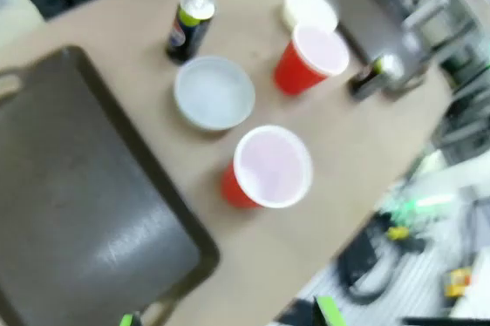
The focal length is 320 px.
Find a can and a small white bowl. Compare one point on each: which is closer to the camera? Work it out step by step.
Can: at (197, 6), depth ≈ 36.8 cm
Small white bowl: at (214, 89), depth ≈ 47.3 cm
Depths: 36.8 < 47.3
Answer: can
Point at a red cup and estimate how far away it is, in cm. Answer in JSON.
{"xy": [315, 55], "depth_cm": 42.5}
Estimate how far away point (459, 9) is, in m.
2.043
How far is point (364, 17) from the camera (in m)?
0.650
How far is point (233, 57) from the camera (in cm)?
50.6
